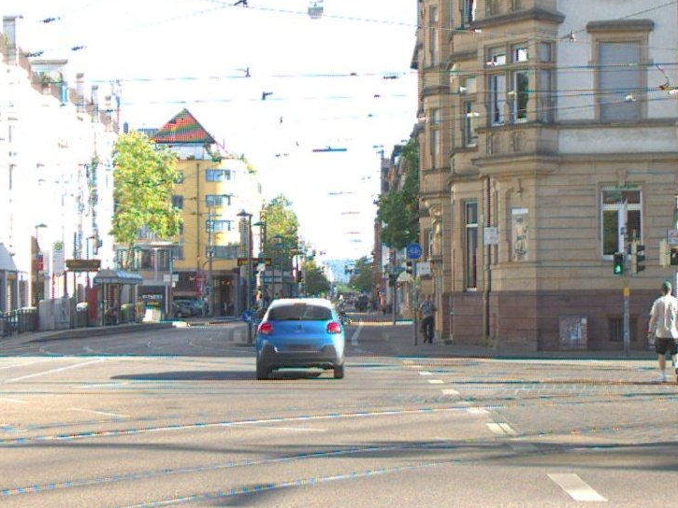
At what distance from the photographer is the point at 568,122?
44.5m

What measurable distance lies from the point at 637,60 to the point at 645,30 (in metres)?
0.90

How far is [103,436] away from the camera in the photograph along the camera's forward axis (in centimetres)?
1743

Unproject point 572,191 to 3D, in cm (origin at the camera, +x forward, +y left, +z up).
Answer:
(4444, -689, 174)

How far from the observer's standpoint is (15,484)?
12670mm

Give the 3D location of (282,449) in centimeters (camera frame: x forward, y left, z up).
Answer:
(1543, 58, -191)

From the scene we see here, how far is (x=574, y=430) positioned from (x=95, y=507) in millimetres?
7859

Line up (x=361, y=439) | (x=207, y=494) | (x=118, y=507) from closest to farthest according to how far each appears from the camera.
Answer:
(x=118, y=507) → (x=207, y=494) → (x=361, y=439)

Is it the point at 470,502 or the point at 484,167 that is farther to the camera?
the point at 484,167

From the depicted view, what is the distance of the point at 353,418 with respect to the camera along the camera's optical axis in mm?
19660

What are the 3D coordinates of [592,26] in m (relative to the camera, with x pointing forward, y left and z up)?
(44.47, -7.46, 6.40)

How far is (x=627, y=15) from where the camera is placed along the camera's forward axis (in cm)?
4431

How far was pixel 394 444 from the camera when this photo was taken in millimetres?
16002

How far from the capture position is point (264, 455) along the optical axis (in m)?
14.9

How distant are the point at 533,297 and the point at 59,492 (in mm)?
33039

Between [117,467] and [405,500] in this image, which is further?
[117,467]

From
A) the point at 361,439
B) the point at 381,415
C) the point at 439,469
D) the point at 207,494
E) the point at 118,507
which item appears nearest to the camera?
the point at 118,507

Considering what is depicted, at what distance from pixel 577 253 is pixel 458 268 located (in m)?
7.82

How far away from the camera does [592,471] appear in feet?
43.5

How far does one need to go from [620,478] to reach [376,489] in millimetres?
2260

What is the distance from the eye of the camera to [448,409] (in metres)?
21.2

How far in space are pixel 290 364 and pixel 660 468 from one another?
1495 cm

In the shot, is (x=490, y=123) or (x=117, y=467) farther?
(x=490, y=123)
